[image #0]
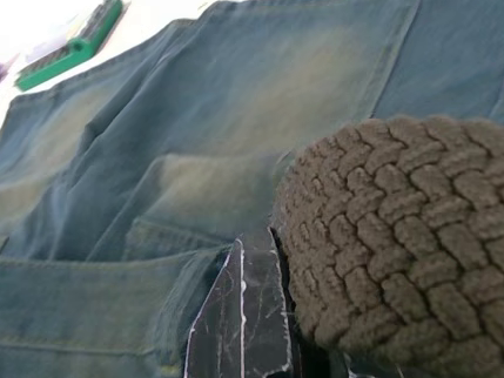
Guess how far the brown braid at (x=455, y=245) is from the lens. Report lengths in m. Estimated at 0.055 m.
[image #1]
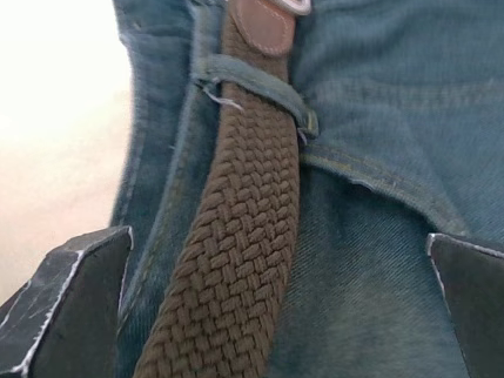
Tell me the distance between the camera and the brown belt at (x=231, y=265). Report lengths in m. 0.108 m or so.
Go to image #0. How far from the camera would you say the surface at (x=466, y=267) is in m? Somewhere near 0.054 m.
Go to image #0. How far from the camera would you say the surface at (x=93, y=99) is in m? Roughly 0.430 m.
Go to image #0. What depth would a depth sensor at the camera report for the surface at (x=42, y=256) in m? Roughly 0.296 m from the viewpoint.
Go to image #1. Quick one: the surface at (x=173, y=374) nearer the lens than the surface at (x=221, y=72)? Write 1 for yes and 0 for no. 1
